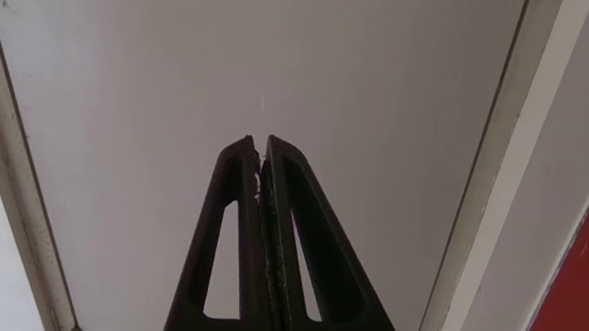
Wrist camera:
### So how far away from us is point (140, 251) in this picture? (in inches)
27.7

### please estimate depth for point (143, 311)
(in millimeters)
776

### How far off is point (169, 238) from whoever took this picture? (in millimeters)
696

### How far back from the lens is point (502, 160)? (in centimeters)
67.7

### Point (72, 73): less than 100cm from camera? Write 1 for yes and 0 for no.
1

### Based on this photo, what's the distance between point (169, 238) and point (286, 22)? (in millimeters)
318

